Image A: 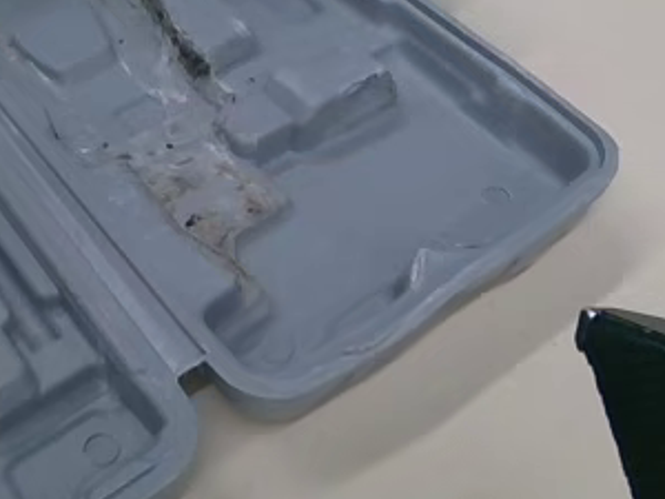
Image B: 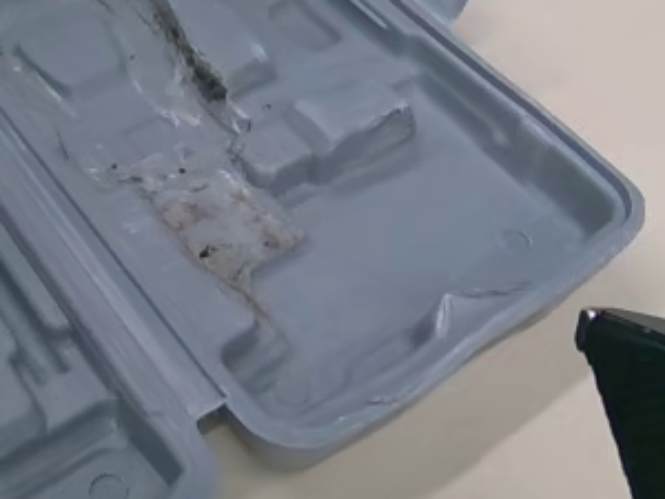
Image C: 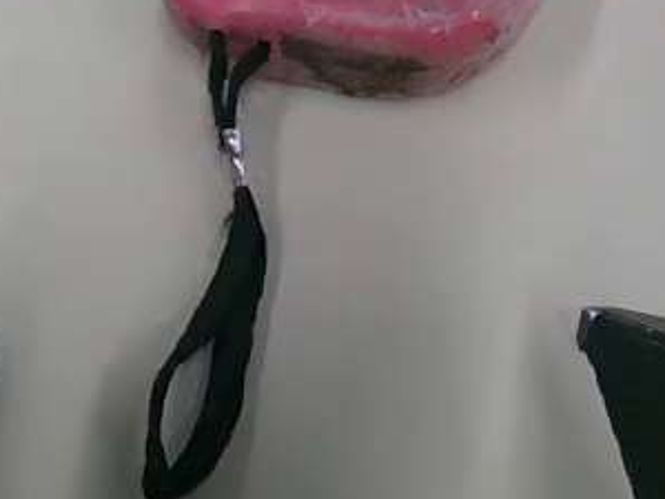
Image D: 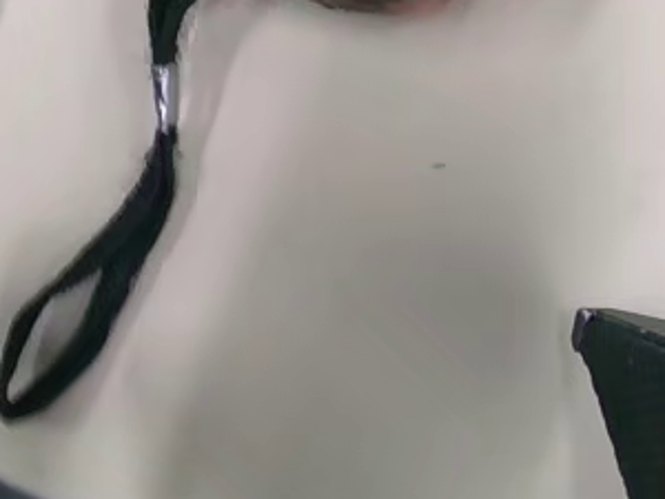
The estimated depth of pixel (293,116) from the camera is 11.6 cm.
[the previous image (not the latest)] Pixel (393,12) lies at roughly 12.7 cm from the camera.
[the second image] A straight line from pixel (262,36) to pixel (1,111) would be 8.2 cm long.
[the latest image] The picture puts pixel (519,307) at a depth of 11.4 cm.
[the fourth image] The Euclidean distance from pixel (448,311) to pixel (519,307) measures 0.9 cm.
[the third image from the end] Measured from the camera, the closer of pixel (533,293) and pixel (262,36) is pixel (533,293).
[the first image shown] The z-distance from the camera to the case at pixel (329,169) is 23.9 cm.
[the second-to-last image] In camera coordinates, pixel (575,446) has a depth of 12.0 cm.
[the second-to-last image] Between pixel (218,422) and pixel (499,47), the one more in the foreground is pixel (218,422).
